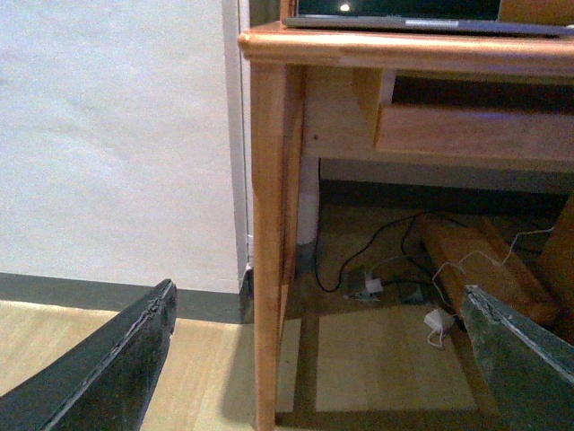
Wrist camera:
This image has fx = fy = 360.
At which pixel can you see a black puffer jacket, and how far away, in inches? I can't spot any black puffer jacket.
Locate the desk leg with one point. (x=269, y=268)
